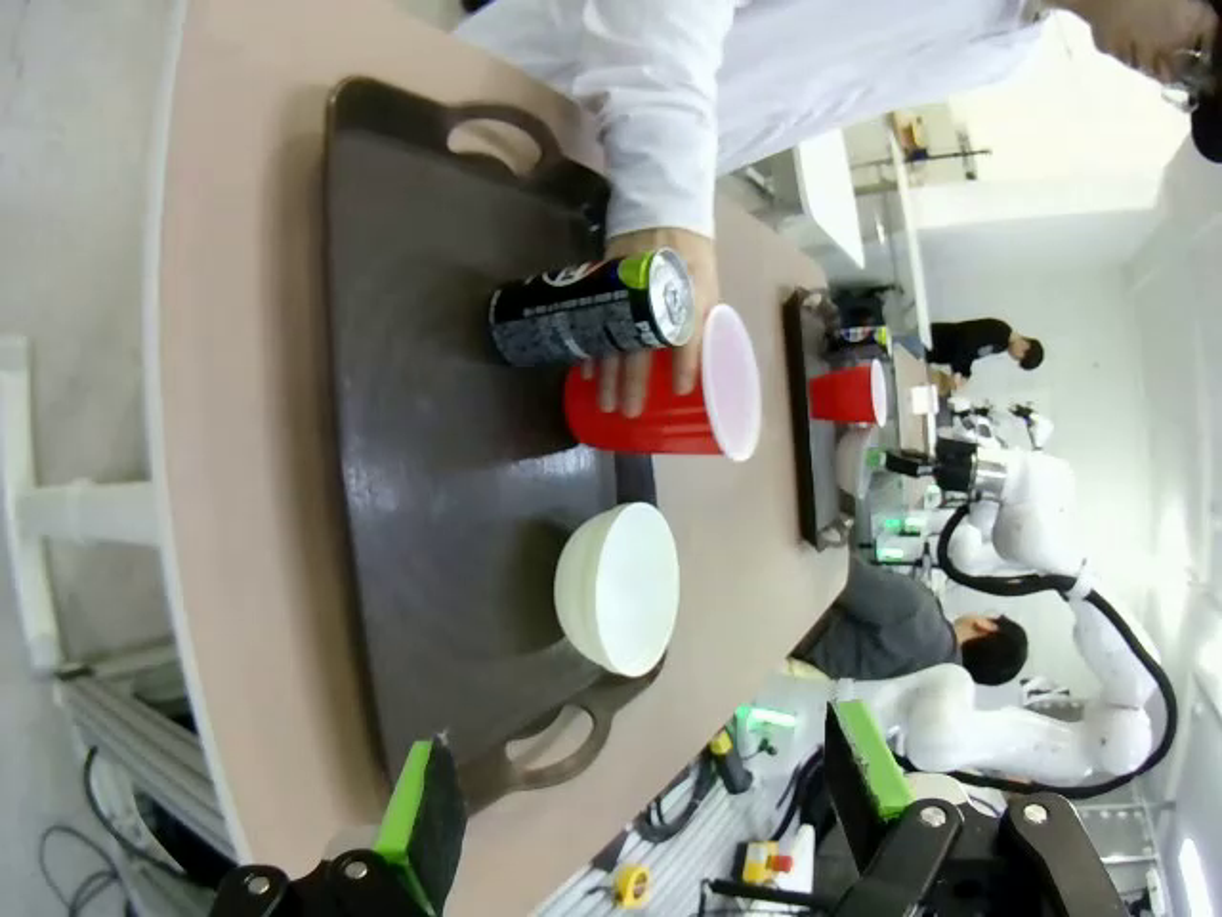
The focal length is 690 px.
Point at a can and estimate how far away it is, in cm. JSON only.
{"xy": [592, 310], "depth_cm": 36.2}
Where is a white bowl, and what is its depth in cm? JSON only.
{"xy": [617, 574], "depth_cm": 42.1}
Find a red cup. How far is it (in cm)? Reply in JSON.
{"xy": [846, 396], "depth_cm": 86.1}
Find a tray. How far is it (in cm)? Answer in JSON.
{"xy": [468, 482], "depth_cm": 40.1}
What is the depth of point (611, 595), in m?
0.418
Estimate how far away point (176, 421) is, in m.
0.252
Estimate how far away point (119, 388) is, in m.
0.929
